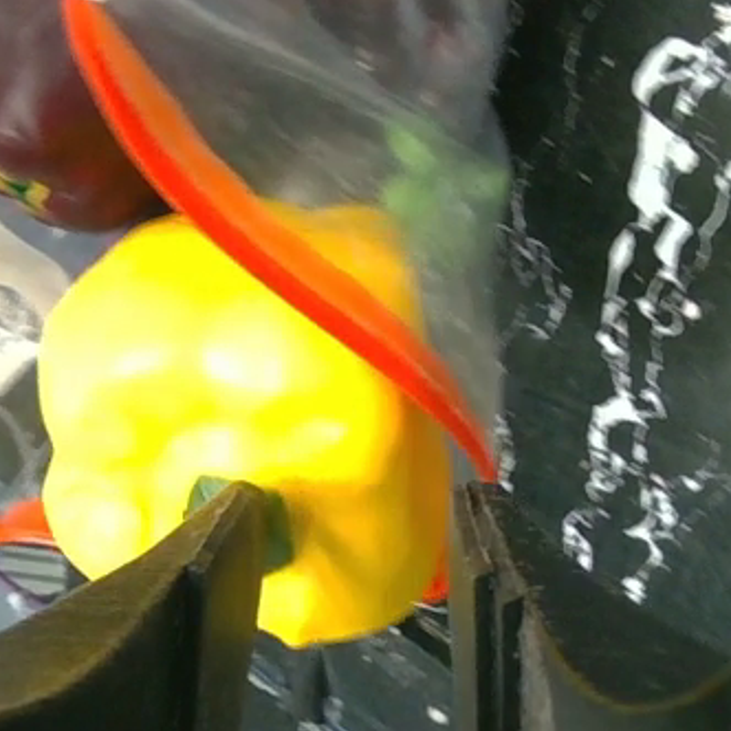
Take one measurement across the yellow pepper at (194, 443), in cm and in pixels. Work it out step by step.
Physical size ~ 7.7 cm
Endpoints: (45, 326), (408, 612)
Size in pixels = sqrt((408 - 45)**2 + (612 - 326)**2) = 462 px
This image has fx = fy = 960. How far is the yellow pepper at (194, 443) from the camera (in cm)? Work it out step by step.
Depth = focal length * physical size / size in pixels = 960 * 7.7 / 462 = 16.0 cm
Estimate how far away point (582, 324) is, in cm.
29.7
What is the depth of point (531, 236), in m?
0.303
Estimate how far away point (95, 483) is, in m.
0.159
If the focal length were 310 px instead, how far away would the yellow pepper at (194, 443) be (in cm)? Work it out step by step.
Depth = focal length * physical size / size in pixels = 310 * 7.7 / 462 = 5.2 cm
